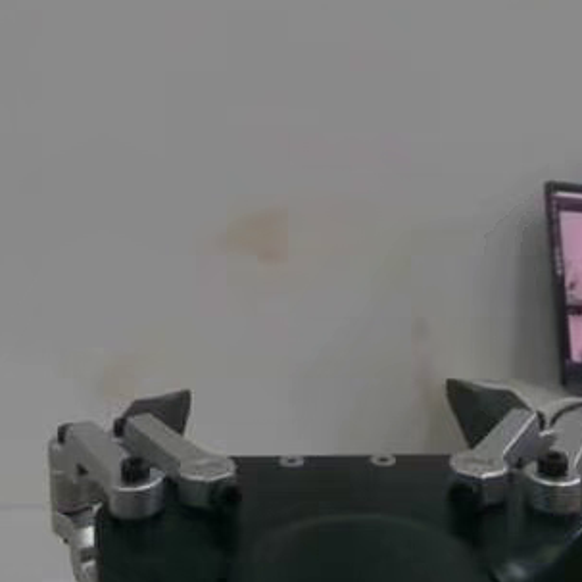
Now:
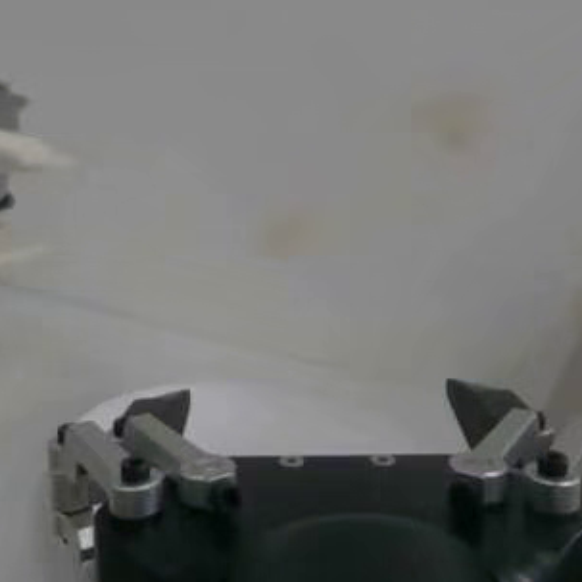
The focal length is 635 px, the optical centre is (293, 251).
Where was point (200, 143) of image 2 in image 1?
[10, 308]
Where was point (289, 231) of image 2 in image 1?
[120, 378]
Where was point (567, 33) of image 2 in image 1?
[352, 135]
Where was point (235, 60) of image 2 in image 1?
[31, 220]
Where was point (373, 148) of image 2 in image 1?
[190, 278]
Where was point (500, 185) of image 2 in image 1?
[322, 287]
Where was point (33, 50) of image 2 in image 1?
out of view
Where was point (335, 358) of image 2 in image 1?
hidden
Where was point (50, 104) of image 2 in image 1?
out of view
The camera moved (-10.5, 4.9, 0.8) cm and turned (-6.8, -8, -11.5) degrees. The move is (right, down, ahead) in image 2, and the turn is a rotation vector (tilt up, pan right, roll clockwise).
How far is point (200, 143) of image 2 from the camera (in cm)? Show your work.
Match in image 1: (10, 308)
Lens distortion: small
Corrected for the turn = (10, 308) rotated by (6.8, 8, 11.5) degrees = (112, 186)
Shift in x = 112 - 200 = -88 px
Pixels from centre = 112 - 293 = -181 px
Depth = (focal length * move right - pixels from centre * move ahead) / shift = (635 * (-10.5) - (-181) * 0.8) / (-88) = (-6667.5 - (-144.8)) / (-88) = -6522.7 / (-88) = 74.1 cm
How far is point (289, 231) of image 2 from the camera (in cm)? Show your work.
Match in image 1: (120, 378)
Lens distortion: small
Corrected for the turn = (120, 378) rotated by (6.8, 8, 11.5) degrees = (200, 272)
Shift in x = 200 - 289 = -89 px
Pixels from centre = 200 - 293 = -93 px
Depth = (focal length * move right - pixels from centre * move ahead) / shift = (635 * (-10.5) - (-93) * 0.8) / (-89) = (-6667.5 - (-74.4)) / (-89) = -6593.1 / (-89) = 74.1 cm
